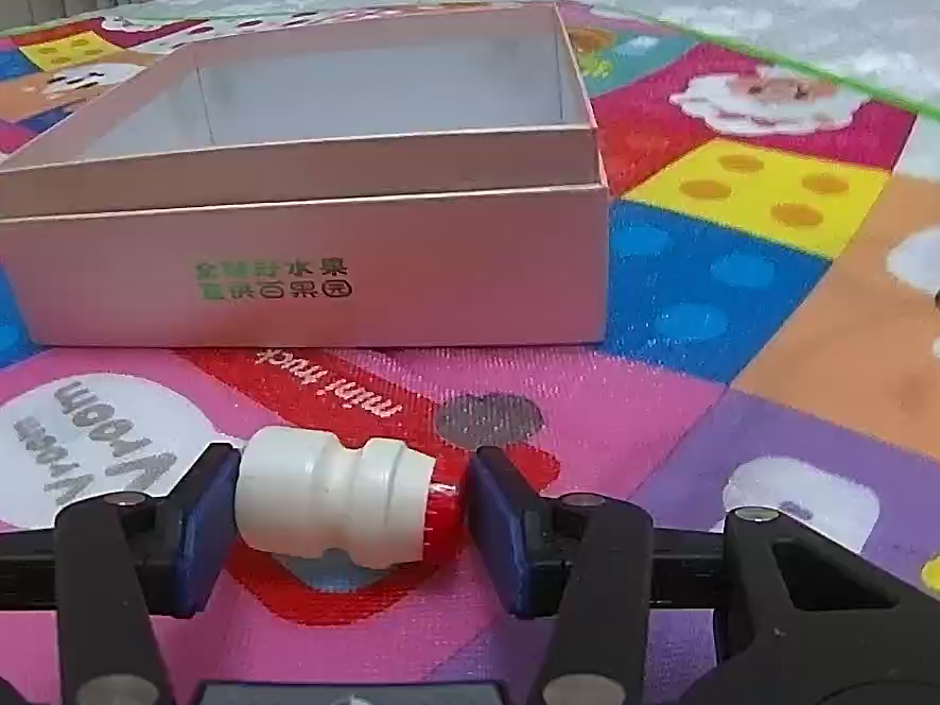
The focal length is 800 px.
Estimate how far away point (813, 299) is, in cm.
22.8
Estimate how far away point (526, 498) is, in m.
0.107
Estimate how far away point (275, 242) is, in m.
0.233
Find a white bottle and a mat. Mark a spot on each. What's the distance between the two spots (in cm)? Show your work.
White bottle: at (335, 506), depth: about 12.8 cm
Mat: at (712, 292), depth: about 24.1 cm
Offset across the image: about 12.4 cm
Depth offset = 24.1 - 12.8 = 11.3 cm
Straight-line distance = sqrt(offset across the image^2 + depth offset^2) = sqrt(12.4^2 + 11.3^2) = 16.8 cm
